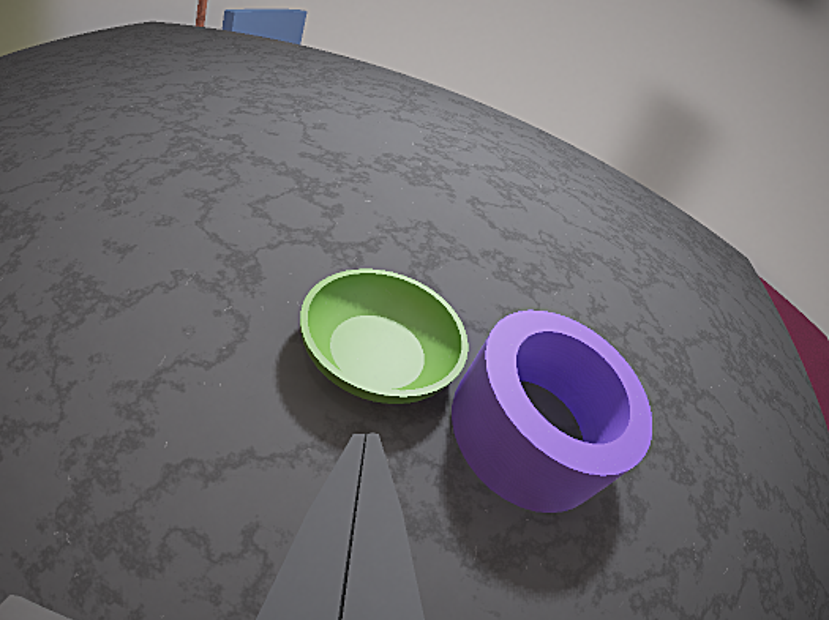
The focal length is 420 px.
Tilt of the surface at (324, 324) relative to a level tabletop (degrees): 39
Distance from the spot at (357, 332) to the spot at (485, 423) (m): 0.101
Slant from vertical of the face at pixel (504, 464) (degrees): 0
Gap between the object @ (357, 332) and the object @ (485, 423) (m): 0.004
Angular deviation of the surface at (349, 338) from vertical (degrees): 90
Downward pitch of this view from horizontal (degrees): 40
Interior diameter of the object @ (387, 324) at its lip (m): 0.090
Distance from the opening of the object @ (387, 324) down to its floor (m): 0.022
